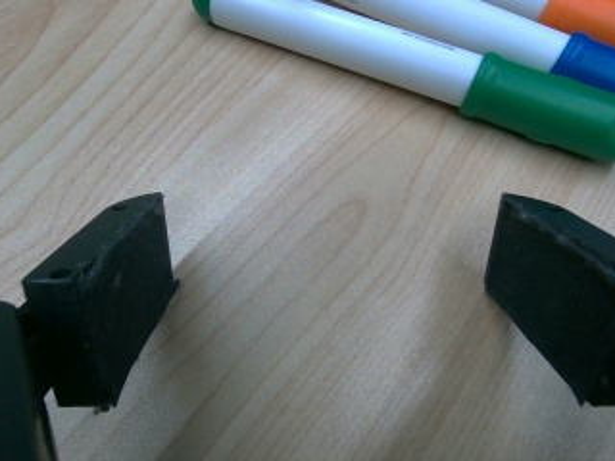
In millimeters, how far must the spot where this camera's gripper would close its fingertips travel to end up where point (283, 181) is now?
21

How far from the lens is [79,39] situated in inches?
5.24

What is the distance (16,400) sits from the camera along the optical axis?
4.3 cm

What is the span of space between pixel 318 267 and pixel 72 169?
0.239 feet

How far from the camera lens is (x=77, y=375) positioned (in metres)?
0.058

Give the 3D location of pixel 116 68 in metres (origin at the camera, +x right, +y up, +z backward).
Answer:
(-0.060, 0.051, -0.129)

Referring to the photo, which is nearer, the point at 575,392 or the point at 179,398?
the point at 575,392

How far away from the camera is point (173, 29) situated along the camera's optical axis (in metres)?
0.136

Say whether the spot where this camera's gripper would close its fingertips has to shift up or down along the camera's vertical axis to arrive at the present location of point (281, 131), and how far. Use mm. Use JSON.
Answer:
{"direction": "up", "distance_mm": 31}

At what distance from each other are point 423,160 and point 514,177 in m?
0.025

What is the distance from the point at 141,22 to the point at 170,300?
0.096 metres

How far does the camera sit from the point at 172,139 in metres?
0.118

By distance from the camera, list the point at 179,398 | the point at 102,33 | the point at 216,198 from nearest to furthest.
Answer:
the point at 179,398, the point at 216,198, the point at 102,33

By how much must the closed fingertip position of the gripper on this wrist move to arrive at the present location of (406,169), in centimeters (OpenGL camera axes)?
(2.0, 1.9, -0.5)

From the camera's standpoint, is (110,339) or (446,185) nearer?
(110,339)

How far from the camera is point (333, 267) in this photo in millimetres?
104

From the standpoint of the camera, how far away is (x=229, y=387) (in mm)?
92

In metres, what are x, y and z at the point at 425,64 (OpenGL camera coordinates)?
(0.032, 0.046, -0.114)

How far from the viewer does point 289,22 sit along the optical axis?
0.400 feet

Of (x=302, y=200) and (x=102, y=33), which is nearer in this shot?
(x=302, y=200)

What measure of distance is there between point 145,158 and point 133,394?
0.203 ft

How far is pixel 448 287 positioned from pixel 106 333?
0.077 metres

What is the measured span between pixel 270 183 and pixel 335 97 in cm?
3.6

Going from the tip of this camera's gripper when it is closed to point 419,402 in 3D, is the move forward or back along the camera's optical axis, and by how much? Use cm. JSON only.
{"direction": "back", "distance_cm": 2.0}

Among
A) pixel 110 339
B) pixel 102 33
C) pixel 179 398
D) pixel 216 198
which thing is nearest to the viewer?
pixel 110 339

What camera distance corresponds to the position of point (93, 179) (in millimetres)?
112

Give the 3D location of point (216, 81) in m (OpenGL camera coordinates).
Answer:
(-0.028, 0.046, -0.127)
